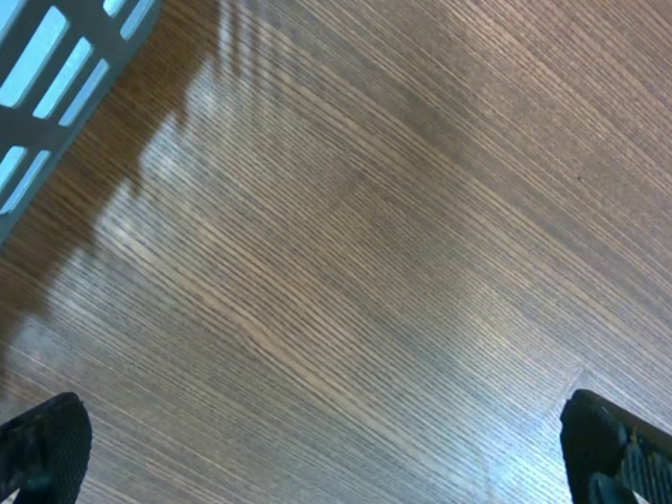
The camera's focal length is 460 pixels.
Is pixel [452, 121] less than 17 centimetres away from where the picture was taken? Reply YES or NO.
NO.
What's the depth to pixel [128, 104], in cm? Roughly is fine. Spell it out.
Twenty-one centimetres.
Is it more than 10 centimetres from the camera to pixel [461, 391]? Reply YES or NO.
YES.
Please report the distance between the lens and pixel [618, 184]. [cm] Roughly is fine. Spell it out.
Twenty-five centimetres.
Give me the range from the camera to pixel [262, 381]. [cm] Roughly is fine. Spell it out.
Twenty-three centimetres.
